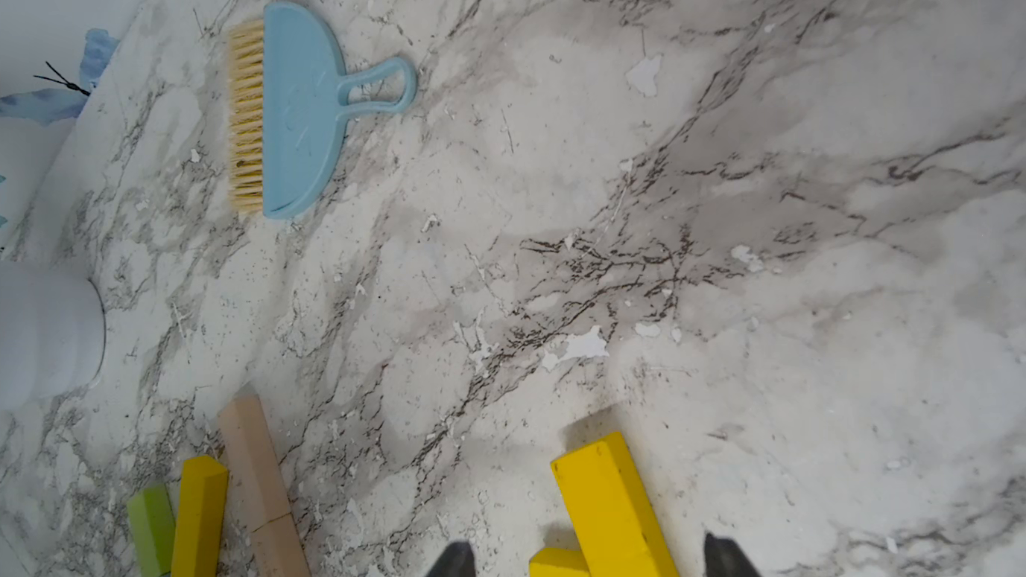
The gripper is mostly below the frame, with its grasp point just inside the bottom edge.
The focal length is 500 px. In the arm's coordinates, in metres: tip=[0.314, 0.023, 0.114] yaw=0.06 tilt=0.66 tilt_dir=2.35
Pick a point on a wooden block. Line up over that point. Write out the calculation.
Wooden block: at (203, 473)
Spot straight below the gripper: (710, 436)
Error right in the picture ≈ -0.332 m
Error up in the picture ≈ -0.062 m
Picture right, in the arm's axes = (cos(yaw), sin(yaw)) = (cos(0.06), sin(0.06)) = (0.998, 0.060)
Picture up, in the arm's axes = (-sin(yaw), cos(yaw)) = (-0.060, 0.998)
Move = error right * picture right + error up * picture up = -0.332 * (0.998, 0.060) + (-0.062) * (-0.060, 0.998) = (-0.328, -0.082) m
Target = tip + move = (0.314, 0.023) + (-0.328, -0.082) = (-0.014, -0.059) m
Distance to move = sqrt((-0.328)^2 + (-0.082)^2) = 0.338 m
Lined up before the move (within 0.02 m)? 0.338 >= 0.02, so no
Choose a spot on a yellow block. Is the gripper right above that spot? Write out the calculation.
Yellow block: at (605, 498)
Spot straight below the gripper: (710, 436)
Error right in the picture ≈ -0.037 m
Error up in the picture ≈ -0.024 m
Picture right, in the arm's axes = (cos(yaw), sin(yaw)) = (cos(0.06), sin(0.06)) = (0.998, 0.060)
Picture up, in the arm's axes = (-sin(yaw), cos(yaw)) = (-0.060, 0.998)
Move = error right * picture right + error up * picture up = -0.037 * (0.998, 0.060) + (-0.024) * (-0.060, 0.998) = (-0.035, -0.026) m
Target = tip + move = (0.314, 0.023) + (-0.035, -0.026) = (0.279, -0.003) m
Distance to move = sqrt((-0.035)^2 + (-0.026)^2) = 0.044 m
Lined up (within 0.02 m)? 0.044 >= 0.02, so no
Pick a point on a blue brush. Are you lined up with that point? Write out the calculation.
Blue brush: at (292, 110)
Spot straight below the gripper: (710, 436)
Error right in the picture ≈ -0.246 m
Error up in the picture ≈ 0.153 m
Picture right, in the arm's axes = (cos(yaw), sin(yaw)) = (cos(0.06), sin(0.06)) = (0.998, 0.060)
Picture up, in the arm's axes = (-sin(yaw), cos(yaw)) = (-0.060, 0.998)
Move = error right * picture right + error up * picture up = -0.246 * (0.998, 0.060) + 0.153 * (-0.060, 0.998) = (-0.255, 0.138) m
Target = tip + move = (0.314, 0.023) + (-0.255, 0.138) = (0.059, 0.161) m
Distance to move = sqrt((-0.255)^2 + 0.138^2) = 0.290 m
Lined up (within 0.02 m)? 0.290 >= 0.02, so no
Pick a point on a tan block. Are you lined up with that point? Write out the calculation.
Tan block: at (282, 563)
Spot straight below the gripper: (710, 436)
Error right in the picture ≈ -0.249 m
Error up in the picture ≈ -0.099 m
Picture right, in the arm's axes = (cos(yaw), sin(yaw)) = (cos(0.06), sin(0.06)) = (0.998, 0.060)
Picture up, in the arm's axes = (-sin(yaw), cos(yaw)) = (-0.060, 0.998)
Move = error right * picture right + error up * picture up = -0.249 * (0.998, 0.060) + (-0.099) * (-0.060, 0.998) = (-0.243, -0.114) m
Target = tip + move = (0.314, 0.023) + (-0.243, -0.114) = (0.071, -0.091) m
Distance to move = sqrt((-0.243)^2 + (-0.114)^2) = 0.268 m
Lined up (within 0.02 m)? 0.268 >= 0.02, so no
